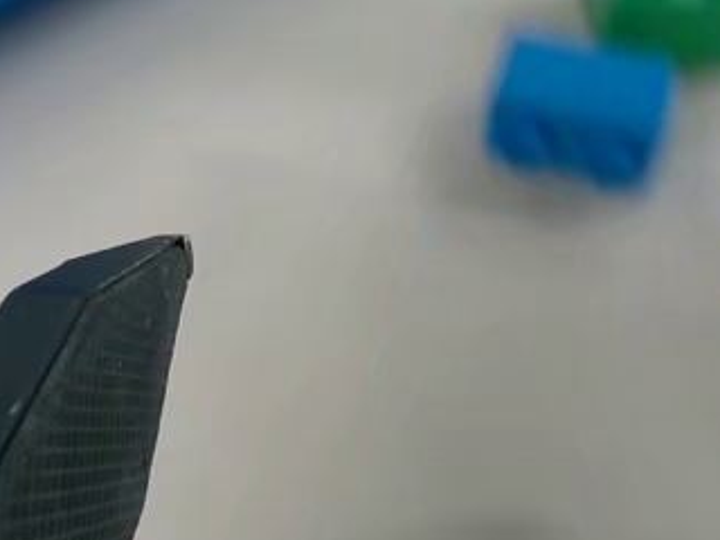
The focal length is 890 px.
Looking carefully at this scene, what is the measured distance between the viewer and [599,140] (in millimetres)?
156

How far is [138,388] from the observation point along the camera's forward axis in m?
0.085

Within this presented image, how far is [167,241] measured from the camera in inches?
3.80

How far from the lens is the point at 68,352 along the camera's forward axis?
7.1cm

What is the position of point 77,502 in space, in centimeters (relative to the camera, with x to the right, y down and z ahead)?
(-2.2, 1.8, 7.2)

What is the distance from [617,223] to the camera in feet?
0.497

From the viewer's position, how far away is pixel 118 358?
0.265ft

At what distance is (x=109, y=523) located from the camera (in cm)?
7.9

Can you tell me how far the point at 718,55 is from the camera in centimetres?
17.4

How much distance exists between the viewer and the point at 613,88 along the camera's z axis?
15.7 centimetres

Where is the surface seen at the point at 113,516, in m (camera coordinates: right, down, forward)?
(-0.021, 0.021, 0.080)
